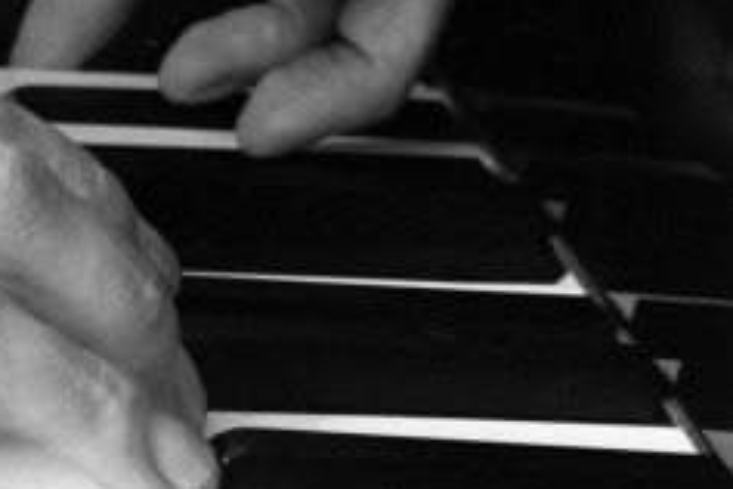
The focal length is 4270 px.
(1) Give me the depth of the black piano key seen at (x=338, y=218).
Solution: about 30.2 in
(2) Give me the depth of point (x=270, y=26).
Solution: about 31.7 in
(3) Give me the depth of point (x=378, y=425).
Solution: about 27.9 in
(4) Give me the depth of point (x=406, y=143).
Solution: about 31.7 in
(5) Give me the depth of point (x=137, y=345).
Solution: about 26.9 in
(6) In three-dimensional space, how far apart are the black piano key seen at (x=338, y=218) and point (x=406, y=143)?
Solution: about 1.7 in
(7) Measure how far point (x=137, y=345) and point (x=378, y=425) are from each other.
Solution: about 2.0 in
